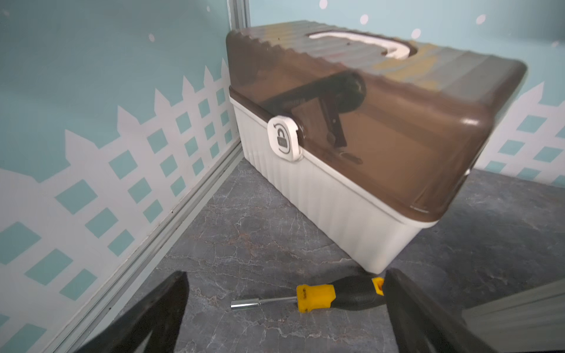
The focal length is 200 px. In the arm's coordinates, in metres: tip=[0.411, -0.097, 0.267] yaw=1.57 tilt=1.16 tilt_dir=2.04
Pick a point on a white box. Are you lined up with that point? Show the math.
White box: pixel (336, 207)
Going straight down, the gripper lands at: (57, 216)
Error right in the picture ≈ 0.159 m
Error up in the picture ≈ 0.002 m
Picture right, in the arm's axes = (cos(yaw), sin(yaw)) = (cos(1.57), sin(1.57)) = (0.001, 1.000)
Picture up, in the arm's axes = (-sin(yaw), cos(yaw)) = (-1.000, 0.001)
Move = error right × picture right + error up × picture up = 0.159 × (0.001, 1.000) + 0.002 × (-1.000, 0.001) = (-0.002, 0.159) m
Target = tip + move = (0.411, -0.097) + (-0.002, 0.159) = (0.409, 0.062) m
Length of the move = √((-0.002)² + 0.159²) = 0.159 m
Lined up (within 0.02 m)? 0.159 ≥ 0.02, so no
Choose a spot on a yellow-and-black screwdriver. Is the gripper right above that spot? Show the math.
Yellow-and-black screwdriver: pixel (336, 294)
Going straight down, the gripper lands at: (57, 216)
Error right in the picture ≈ 0.135 m
Error up in the picture ≈ -0.085 m
Picture right, in the arm's axes = (cos(yaw), sin(yaw)) = (cos(1.57), sin(1.57)) = (0.001, 1.000)
Picture up, in the arm's axes = (-sin(yaw), cos(yaw)) = (-1.000, 0.001)
Move = error right × picture right + error up × picture up = 0.135 × (0.001, 1.000) + (-0.085) × (-1.000, 0.001) = (0.085, 0.135) m
Target = tip + move = (0.411, -0.097) + (0.085, 0.135) = (0.496, 0.038) m
Length of the move = √(0.085² + 0.135²) = 0.160 m
Lined up (within 0.02 m)? 0.160 ≥ 0.02, so no
